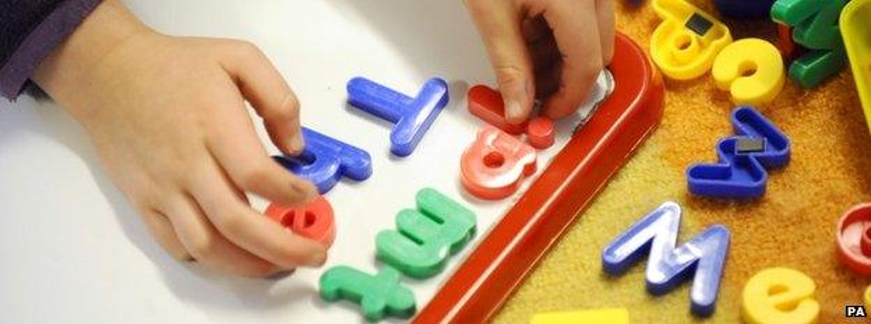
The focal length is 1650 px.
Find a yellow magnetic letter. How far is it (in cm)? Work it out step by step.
Position in the image: (750, 71)
Edge pixels: (713, 62), (785, 80)
Size in the image = √((785 - 713)² + (80 - 62)²) = 74 px
Real size ≈ 2.6 cm
Depth = focal length × real size / size in the image = 1650 × 2.6 / 74 = 58.0 cm
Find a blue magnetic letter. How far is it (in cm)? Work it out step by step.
Position in the image: (672, 257)
Edge pixels: (617, 238), (722, 274)
Size in the image = √((722 - 617)² + (274 - 238)²) = 111 px
Real size ≈ 3.6 cm
Depth = focal length × real size / size in the image = 1650 × 3.6 / 111 = 53.5 cm
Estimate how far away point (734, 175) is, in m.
0.551
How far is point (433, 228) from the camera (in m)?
0.547
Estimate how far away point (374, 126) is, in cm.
58.5
